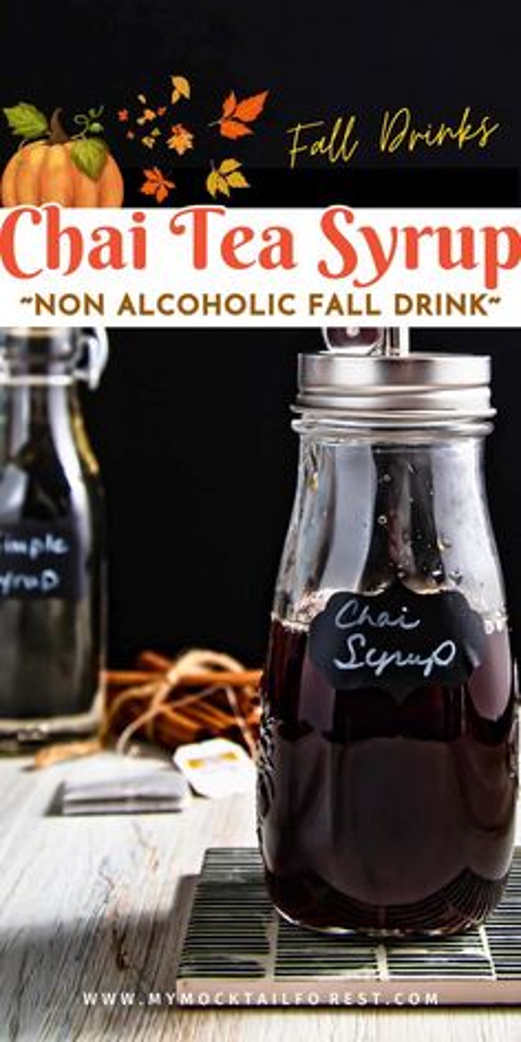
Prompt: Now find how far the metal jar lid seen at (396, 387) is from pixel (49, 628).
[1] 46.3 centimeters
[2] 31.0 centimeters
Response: 1

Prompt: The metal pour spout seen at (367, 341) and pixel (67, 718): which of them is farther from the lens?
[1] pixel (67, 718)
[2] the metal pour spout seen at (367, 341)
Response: 1

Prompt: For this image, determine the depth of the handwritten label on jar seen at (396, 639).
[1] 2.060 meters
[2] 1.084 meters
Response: 2

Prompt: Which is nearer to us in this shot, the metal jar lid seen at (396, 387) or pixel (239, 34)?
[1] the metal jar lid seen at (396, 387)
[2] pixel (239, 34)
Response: 1

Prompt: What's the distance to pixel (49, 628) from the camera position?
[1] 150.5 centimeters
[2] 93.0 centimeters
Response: 1

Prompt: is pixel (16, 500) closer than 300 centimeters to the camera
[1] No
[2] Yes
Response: 2

